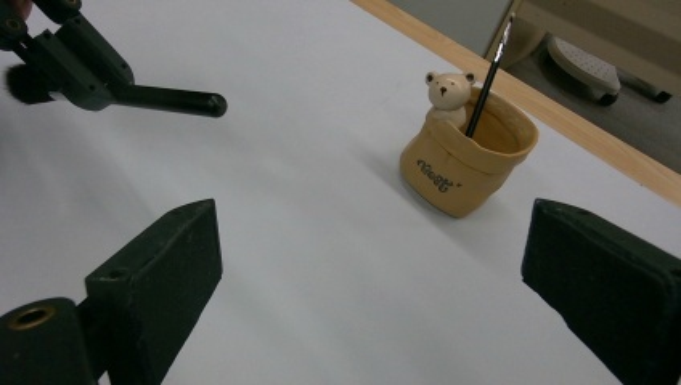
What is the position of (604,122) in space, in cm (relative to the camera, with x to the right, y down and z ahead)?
(116.7, -30.7, 152.5)

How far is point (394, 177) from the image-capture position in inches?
12.10

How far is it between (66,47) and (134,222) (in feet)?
0.390

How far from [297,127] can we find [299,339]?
191mm

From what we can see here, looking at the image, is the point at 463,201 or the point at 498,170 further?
the point at 463,201

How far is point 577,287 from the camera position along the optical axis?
0.080 metres

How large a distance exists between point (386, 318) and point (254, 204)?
0.127m

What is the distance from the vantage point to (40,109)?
11.67 inches

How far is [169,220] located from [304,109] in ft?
0.918

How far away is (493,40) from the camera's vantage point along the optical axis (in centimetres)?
139.2

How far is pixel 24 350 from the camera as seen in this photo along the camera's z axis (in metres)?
0.050

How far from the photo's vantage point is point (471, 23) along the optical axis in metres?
1.408

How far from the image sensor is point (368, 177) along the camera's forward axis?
30.3 cm

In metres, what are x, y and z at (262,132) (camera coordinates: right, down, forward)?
(-0.070, -0.055, 0.318)

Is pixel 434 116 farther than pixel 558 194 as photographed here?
No

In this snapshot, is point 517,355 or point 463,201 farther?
point 463,201

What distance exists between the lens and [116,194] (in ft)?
0.838
